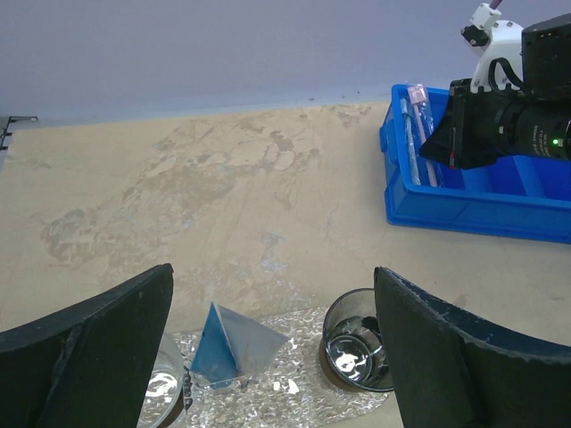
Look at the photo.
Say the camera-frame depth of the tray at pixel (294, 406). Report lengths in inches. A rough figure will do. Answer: 14 in
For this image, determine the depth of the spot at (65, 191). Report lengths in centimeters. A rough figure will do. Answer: 47 cm
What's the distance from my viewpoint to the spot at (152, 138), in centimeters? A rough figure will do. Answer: 53 cm
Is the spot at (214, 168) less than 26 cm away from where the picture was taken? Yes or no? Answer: No
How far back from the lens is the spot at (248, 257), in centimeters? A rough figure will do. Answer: 43 cm
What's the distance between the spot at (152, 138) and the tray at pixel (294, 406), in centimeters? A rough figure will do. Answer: 42 cm
